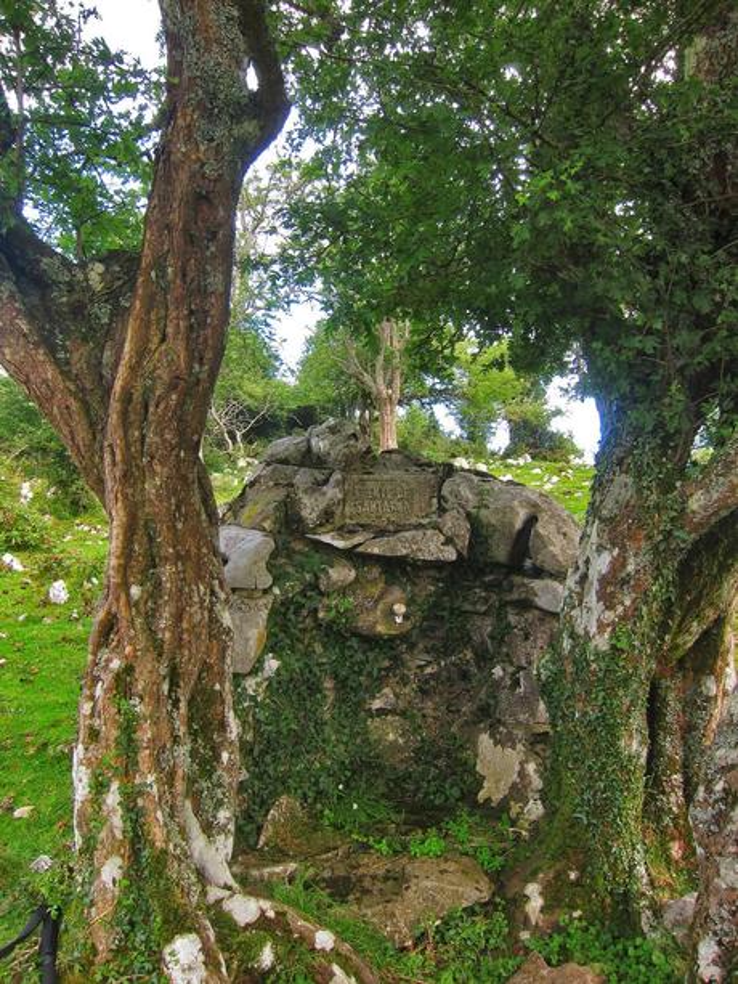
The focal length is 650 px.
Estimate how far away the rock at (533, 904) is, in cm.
523.4
